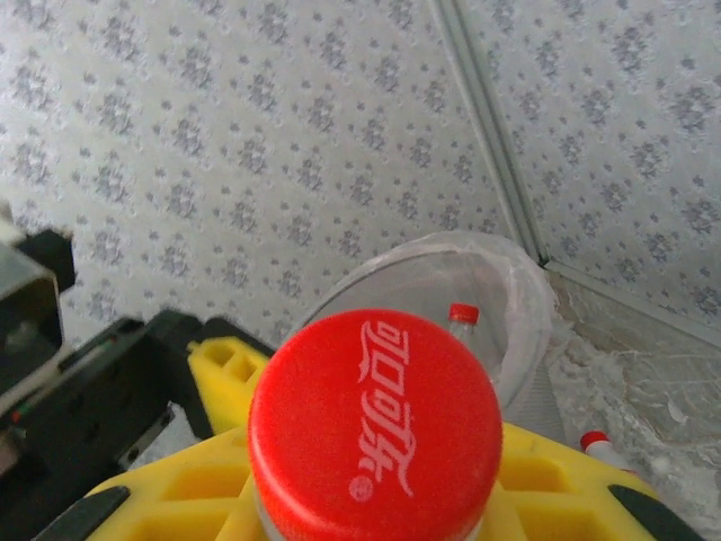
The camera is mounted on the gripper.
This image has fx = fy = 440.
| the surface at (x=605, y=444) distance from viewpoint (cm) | 48.3 |
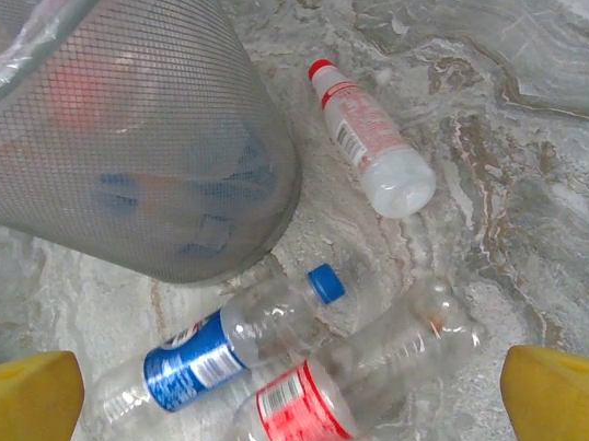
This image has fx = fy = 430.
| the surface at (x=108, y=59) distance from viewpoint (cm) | 20.6 |
